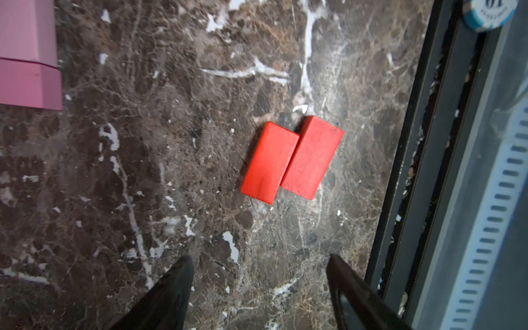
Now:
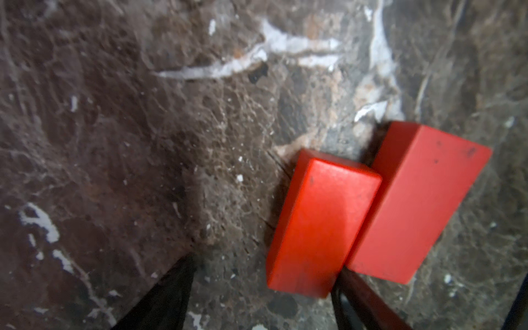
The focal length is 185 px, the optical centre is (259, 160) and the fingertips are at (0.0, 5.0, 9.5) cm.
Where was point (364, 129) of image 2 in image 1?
[297, 116]
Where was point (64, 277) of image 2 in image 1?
[111, 176]
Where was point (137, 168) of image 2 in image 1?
[178, 114]
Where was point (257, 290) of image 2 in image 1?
[230, 204]
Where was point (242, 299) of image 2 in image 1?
[220, 210]
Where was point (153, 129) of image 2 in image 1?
[193, 96]
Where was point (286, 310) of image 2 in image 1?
[245, 222]
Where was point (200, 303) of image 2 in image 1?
[193, 209]
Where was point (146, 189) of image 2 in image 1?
[180, 127]
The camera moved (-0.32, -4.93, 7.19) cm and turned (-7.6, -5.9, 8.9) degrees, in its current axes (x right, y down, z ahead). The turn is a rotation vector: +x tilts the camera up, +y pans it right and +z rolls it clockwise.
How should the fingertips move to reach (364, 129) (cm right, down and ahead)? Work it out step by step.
Match in image 1: (297, 116)
Lens distortion: small
Corrected for the turn = (297, 116) rotated by (7.6, 5.9, -8.9) degrees = (310, 80)
Parallax in x = 310 - 364 = -54 px
Pixels from centre = 310 - 259 = 51 px
Depth = (focal length · move right - pixels from centre · move ahead) / parallax = (185 · (-0.32) - 51 · 7.19) / (-54) = (-59.2 - 366.69) / (-54) = -425.89 / (-54) = 7.9 cm
Right of the camera = (x - centre x) · depth / focal length = (364 - 259) · 7.9 / 185 = 4.5 cm
Down from the camera = (y - centre y) · depth / focal length = (129 - 160) · 7.9 / 185 = -1.3 cm
From the fingertips = (right, down, depth) - fingertips = (4.5, -1.3, 7.9) - (0.0, 5.0, 9.5) = (4.5, -6.3, -1.6) cm
Would the fingertips close on that exact spot? no
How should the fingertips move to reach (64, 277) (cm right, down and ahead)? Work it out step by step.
Match in image 1: (111, 176)
Lens distortion: small
Corrected for the turn = (111, 176) rotated by (7.6, 5.9, -8.9) degrees = (143, 171)
Parallax in y = 171 - 277 = -106 px
Pixels from centre = 171 - 160 = 11 px
Depth = (focal length · move down - pixels from centre · move ahead) / parallax = (185 · (-4.93) - 11 · 7.19) / (-106) = (-912.05 - 79.09) / (-106) = -991.14 / (-106) = 9.4 cm
Right of the camera ≈ -10.0 cm
Down from the camera ≈ 5.6 cm
From the fingertips = (right, down, depth) - fingertips = (-10.0, 5.6, 9.4) - (0.0, 5.0, 9.5) = (-10.0, 0.6, -0.1) cm
Would the fingertips close on that exact spot? no
